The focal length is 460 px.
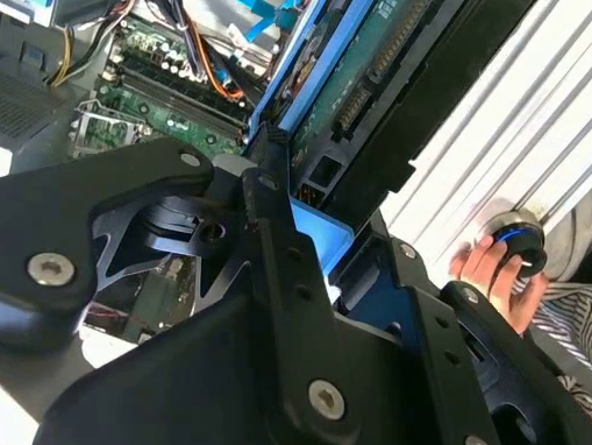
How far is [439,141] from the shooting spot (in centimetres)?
50.2

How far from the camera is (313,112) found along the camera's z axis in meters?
0.151

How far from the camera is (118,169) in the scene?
3.75 inches

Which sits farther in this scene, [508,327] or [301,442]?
[508,327]

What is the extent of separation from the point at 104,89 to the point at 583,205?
752 millimetres

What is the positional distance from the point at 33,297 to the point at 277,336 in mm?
36

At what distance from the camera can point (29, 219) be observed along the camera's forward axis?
7.4 centimetres

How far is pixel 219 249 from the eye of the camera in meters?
0.113

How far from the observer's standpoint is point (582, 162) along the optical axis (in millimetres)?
511

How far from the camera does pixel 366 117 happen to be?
12.5cm

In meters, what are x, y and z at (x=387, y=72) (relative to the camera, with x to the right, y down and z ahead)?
(0.024, -0.039, 0.119)

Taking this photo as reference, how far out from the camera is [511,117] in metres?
0.485

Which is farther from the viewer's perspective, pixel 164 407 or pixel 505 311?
pixel 505 311

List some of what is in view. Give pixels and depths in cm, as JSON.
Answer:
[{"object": "disk", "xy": [400, 73], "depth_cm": 11.8}]

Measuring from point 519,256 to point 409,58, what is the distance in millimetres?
462

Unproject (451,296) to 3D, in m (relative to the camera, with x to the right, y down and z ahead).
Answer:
(0.041, 0.019, 0.122)

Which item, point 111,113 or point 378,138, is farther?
point 111,113

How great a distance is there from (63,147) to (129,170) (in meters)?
0.423
